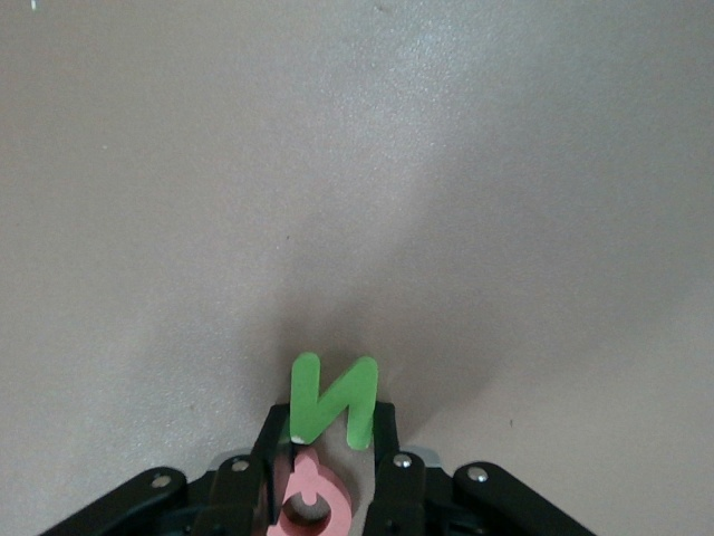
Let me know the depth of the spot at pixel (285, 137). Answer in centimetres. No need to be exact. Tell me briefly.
The depth of the spot at pixel (285, 137) is 15 centimetres.
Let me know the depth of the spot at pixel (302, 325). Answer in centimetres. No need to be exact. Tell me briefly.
The depth of the spot at pixel (302, 325) is 16 centimetres.
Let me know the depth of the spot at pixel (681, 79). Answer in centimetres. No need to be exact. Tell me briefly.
The depth of the spot at pixel (681, 79) is 15 centimetres.
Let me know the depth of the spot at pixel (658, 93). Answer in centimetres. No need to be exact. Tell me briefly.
The depth of the spot at pixel (658, 93) is 15 centimetres.
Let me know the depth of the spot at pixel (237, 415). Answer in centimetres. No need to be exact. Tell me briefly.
The depth of the spot at pixel (237, 415) is 16 centimetres.
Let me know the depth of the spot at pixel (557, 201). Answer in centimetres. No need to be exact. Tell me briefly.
The depth of the spot at pixel (557, 201) is 15 centimetres.
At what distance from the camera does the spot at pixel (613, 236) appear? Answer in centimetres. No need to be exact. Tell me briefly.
The spot at pixel (613, 236) sits 15 centimetres from the camera.
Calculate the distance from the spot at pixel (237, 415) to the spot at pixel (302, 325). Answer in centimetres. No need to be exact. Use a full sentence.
The straight-line distance between the spot at pixel (237, 415) and the spot at pixel (302, 325) is 4 centimetres.
